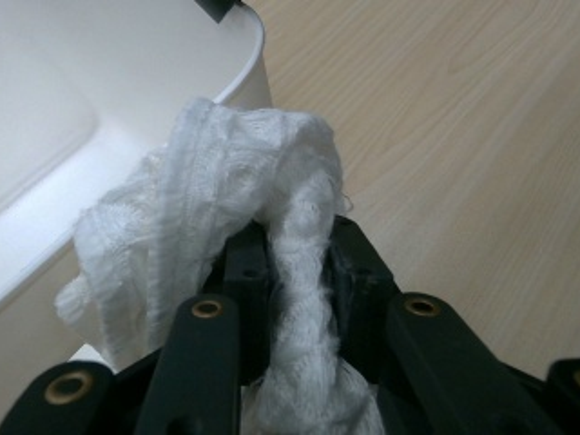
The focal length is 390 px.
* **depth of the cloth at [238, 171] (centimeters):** 8
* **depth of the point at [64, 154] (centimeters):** 30
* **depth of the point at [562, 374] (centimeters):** 6
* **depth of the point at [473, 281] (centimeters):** 22
